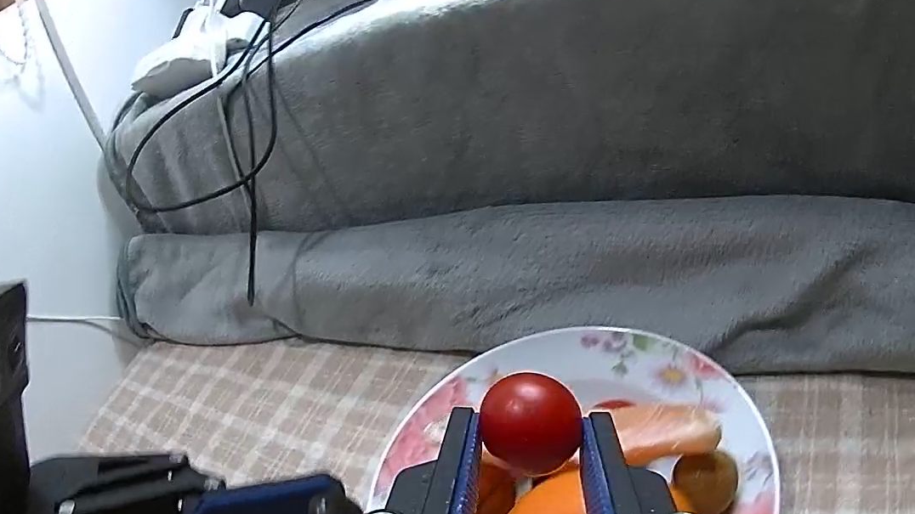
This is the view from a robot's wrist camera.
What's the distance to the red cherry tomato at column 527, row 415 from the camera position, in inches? I'd estimate 4.4 in.
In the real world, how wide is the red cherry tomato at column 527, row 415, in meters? About 0.024 m, judging by the image.
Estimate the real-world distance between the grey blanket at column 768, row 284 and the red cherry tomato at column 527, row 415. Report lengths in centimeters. Estimated: 17.6 cm.
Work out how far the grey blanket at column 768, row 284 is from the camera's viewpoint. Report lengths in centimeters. Roughly 23.8 cm.
